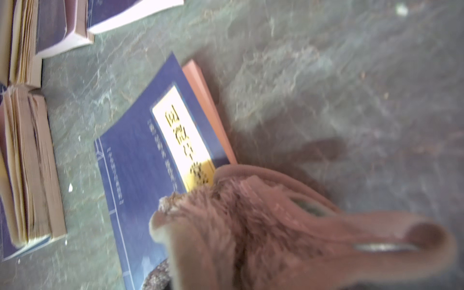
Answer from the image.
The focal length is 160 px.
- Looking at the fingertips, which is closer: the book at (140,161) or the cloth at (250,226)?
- The cloth.
